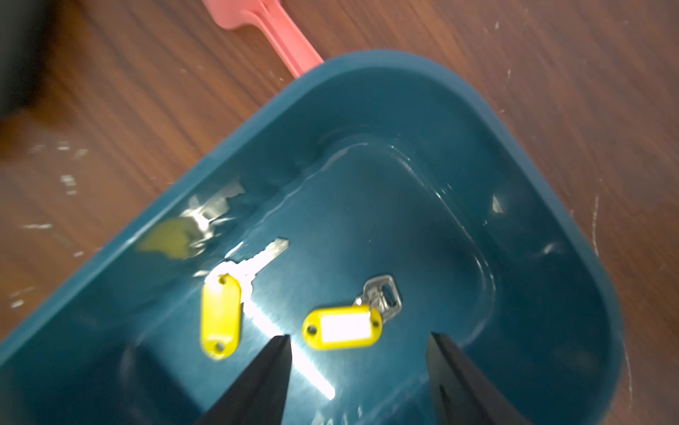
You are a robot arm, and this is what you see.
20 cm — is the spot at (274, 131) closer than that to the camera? yes
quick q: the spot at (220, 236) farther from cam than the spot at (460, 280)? no
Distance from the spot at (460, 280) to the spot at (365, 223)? 7.0 cm
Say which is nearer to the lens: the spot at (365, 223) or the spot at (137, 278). the spot at (137, 278)
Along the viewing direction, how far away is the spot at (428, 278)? 15.4 cm
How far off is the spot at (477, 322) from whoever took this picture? 15.3 cm
